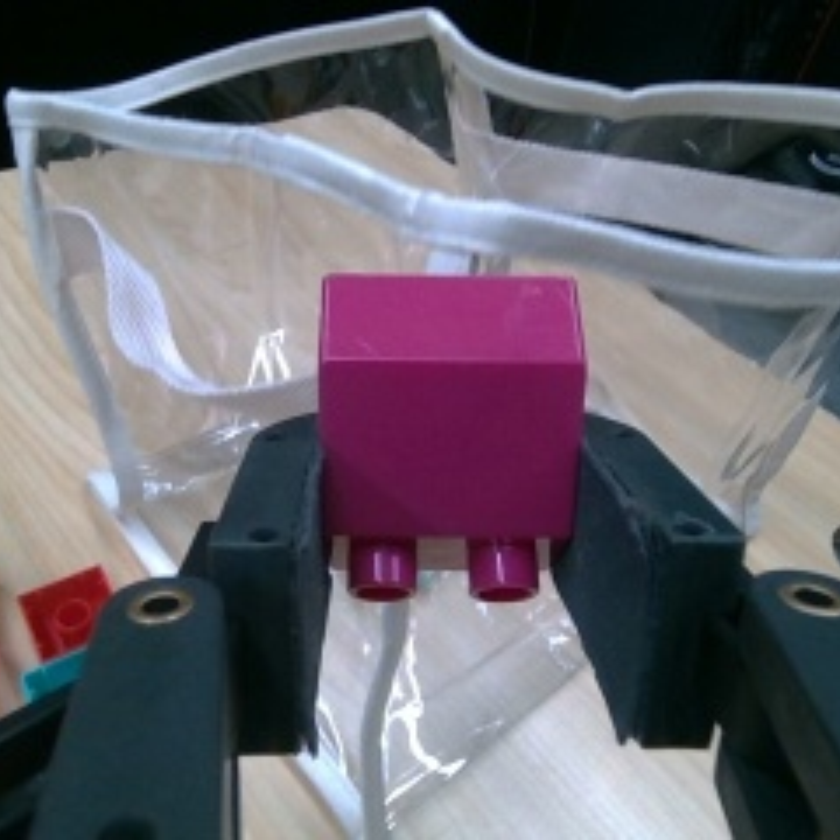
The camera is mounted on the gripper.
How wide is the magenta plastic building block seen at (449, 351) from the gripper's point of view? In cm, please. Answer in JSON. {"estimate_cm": 3}
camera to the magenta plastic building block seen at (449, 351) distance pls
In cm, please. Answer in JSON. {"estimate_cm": 9}
